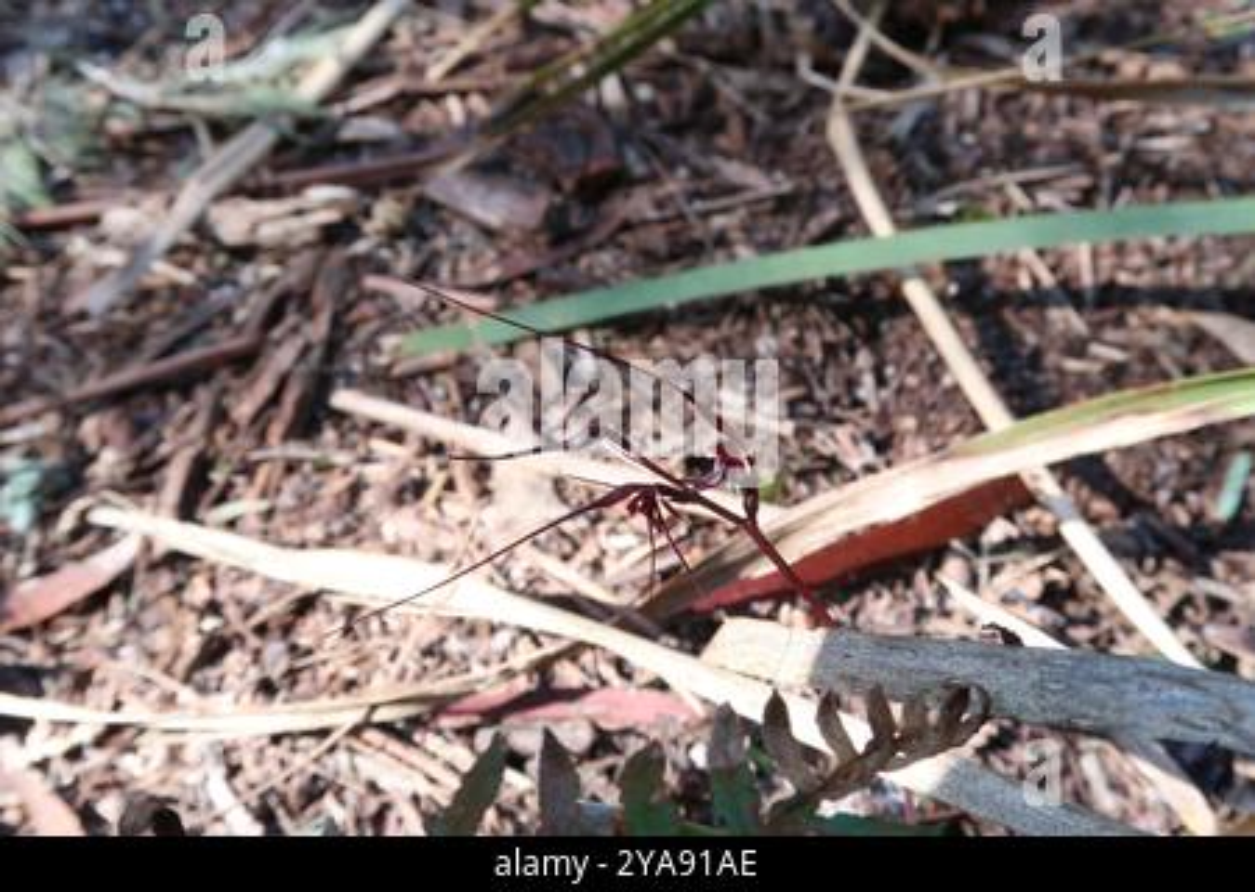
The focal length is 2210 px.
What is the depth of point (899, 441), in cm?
32.7
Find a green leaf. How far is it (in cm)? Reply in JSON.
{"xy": [472, 795], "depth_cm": 24.1}
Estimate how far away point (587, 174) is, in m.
0.359
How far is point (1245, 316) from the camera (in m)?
0.338
